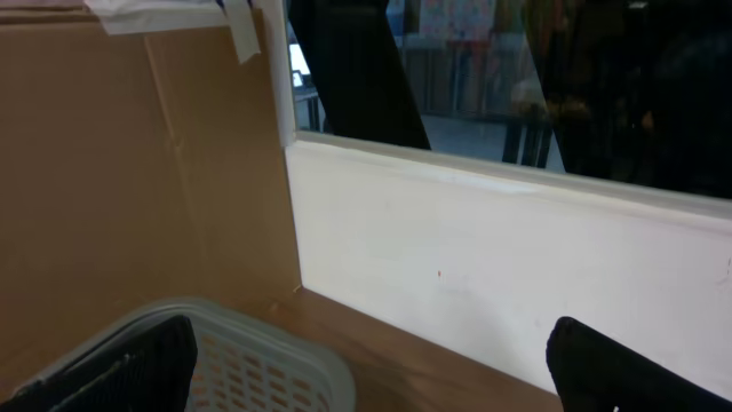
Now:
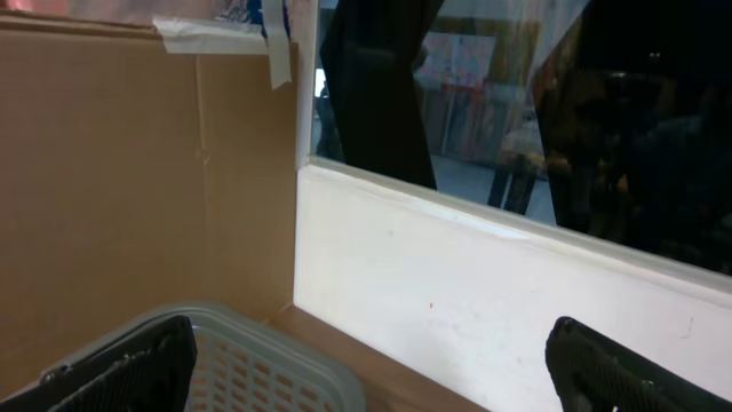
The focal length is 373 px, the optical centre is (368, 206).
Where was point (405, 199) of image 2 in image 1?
[397, 165]
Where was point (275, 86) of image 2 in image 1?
[242, 60]
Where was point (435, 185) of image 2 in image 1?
[429, 146]
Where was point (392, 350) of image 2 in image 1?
[406, 323]
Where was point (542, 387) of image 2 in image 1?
hidden
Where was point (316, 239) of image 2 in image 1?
[314, 218]
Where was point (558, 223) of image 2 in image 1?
[569, 171]
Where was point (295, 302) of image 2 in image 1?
[304, 284]
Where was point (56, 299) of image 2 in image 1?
[38, 310]
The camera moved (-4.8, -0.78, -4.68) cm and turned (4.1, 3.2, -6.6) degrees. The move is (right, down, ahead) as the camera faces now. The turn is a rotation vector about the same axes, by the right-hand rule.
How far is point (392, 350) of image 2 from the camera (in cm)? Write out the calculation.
Same point in image 1: (406, 323)
Lens distortion: small
Without the rotation = (406, 323) rotated by (-4.1, -3.2, 6.6) degrees = (370, 355)
Parallax in x = 370 - 392 = -22 px
Pixels from centre = 370 - 368 = 2 px
Depth = (focal length * move right - pixels from centre * move ahead) / parallax = (373 * (-4.8) - 2 * (-4.68)) / (-22) = (-1790.4 - (-9.36)) / (-22) = -1781.04 / (-22) = 81.0 cm
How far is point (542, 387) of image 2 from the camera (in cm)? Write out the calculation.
Same point in image 1: hidden, so can't triangulate
Depth by eye ≈ 63.8 cm
